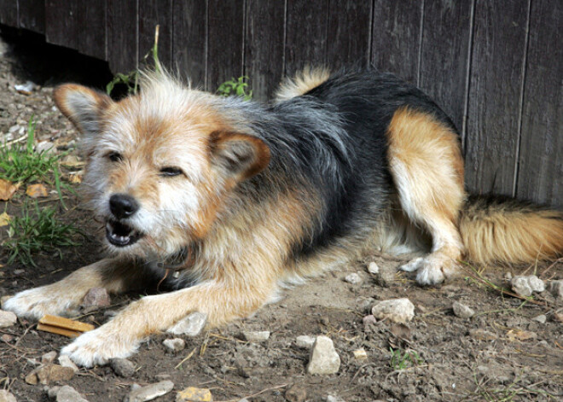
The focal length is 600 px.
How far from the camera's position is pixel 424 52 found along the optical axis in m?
4.27

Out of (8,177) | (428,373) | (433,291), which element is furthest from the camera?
(8,177)

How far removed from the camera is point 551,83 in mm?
3846

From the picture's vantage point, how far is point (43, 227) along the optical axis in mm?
3924

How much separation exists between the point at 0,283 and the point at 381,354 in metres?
2.29

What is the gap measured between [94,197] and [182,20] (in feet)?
9.97

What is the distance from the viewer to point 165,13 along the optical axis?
18.6 feet

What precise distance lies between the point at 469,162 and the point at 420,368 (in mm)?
2131

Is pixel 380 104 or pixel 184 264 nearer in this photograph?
pixel 184 264

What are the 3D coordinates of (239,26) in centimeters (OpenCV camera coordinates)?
(-37, -151, 519)

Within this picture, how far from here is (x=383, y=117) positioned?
405 cm

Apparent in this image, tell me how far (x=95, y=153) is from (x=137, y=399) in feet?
4.33

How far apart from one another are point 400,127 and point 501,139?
718mm

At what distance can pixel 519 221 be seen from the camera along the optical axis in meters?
3.75

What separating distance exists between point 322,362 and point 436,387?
0.48 meters

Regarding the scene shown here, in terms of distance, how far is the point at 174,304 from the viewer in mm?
3078

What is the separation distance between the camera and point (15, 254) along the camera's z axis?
12.3 feet

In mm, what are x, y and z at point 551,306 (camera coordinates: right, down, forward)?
(1451, 569, 3203)

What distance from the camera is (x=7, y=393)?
2.33m

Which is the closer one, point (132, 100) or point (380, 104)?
point (132, 100)

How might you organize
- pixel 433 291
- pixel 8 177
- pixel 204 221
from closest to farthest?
pixel 204 221 → pixel 433 291 → pixel 8 177

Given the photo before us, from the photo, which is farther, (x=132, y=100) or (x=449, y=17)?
(x=449, y=17)

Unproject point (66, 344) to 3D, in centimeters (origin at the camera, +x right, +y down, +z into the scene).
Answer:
(-105, 70, 289)
